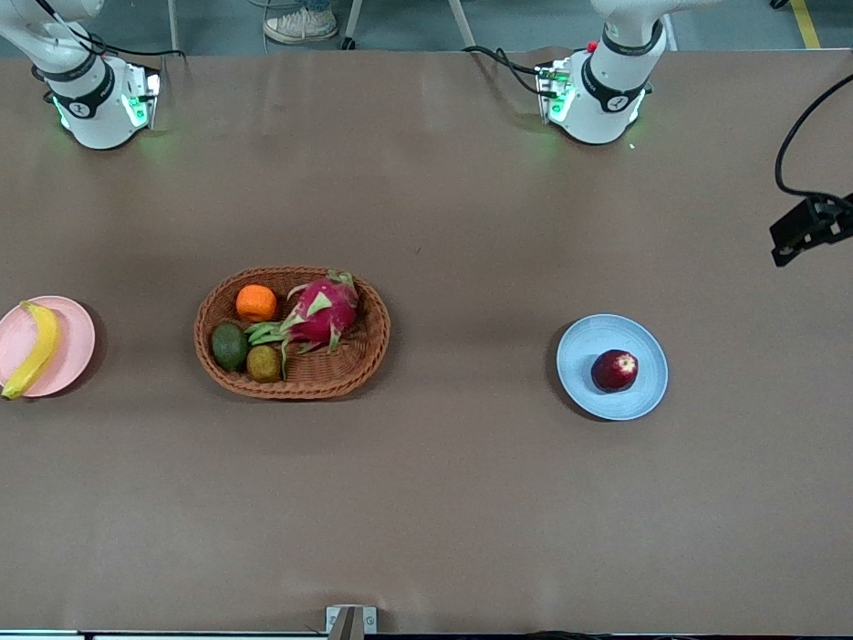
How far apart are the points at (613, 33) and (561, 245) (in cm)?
38.1
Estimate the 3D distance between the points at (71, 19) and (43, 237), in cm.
41.4
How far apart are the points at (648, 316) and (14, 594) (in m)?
1.214
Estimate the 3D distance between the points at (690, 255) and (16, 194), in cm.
137.2
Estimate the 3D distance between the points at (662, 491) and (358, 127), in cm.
91.5
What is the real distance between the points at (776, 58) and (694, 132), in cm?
30.4
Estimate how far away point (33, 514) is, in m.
1.028
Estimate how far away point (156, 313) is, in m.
1.159
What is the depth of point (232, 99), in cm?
133.5
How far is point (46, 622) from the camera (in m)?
0.969
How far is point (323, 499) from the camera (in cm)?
102.9
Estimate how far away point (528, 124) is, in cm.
130.4
